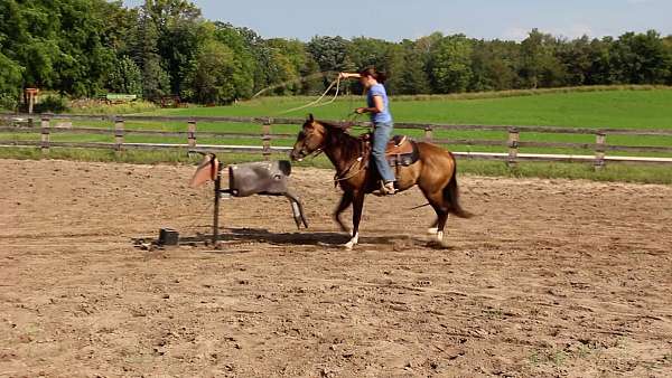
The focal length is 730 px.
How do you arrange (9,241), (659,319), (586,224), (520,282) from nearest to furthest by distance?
(659,319) < (520,282) < (9,241) < (586,224)

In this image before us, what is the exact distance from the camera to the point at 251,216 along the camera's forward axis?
12445 mm

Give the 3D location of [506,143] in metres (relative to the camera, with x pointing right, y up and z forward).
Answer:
(4.64, 1.23, 19.94)

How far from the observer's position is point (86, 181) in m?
15.6

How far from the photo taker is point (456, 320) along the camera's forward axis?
255 inches

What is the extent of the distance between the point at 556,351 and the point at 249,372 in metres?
2.36

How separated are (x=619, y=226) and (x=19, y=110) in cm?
4609

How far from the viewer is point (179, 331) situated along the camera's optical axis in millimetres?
5969

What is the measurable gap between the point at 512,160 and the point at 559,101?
53.2m

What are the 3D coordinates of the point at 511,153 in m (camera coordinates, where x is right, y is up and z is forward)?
(4.72, 0.95, 19.75)

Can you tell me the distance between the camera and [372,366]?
5301 millimetres

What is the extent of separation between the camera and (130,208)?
12.8 meters

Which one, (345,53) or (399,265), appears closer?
(399,265)

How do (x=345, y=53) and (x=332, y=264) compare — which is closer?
(x=332, y=264)

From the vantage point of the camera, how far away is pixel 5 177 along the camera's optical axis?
1592 cm

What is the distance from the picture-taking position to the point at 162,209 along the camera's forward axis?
12883 millimetres

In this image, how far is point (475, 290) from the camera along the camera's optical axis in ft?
25.1

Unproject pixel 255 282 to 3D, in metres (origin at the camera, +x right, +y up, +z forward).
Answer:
(-0.85, -0.99, 7.79)

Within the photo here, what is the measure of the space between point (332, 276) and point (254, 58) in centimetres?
6969

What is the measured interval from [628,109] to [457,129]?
4786 centimetres

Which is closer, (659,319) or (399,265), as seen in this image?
(659,319)

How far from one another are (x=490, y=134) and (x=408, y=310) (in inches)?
1153

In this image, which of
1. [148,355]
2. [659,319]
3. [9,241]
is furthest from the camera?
[9,241]
